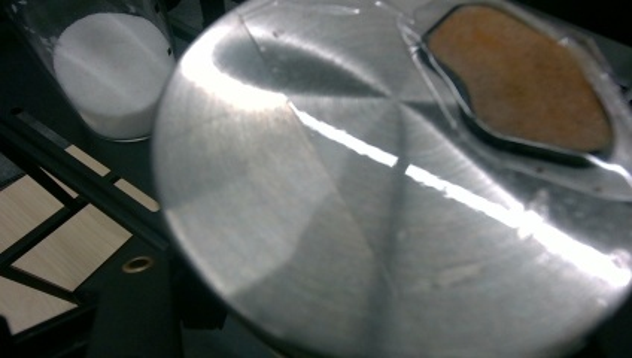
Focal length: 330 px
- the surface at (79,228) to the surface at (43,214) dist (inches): 3.0
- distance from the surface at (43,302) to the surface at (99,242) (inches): 3.9
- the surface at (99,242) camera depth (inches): 19.7
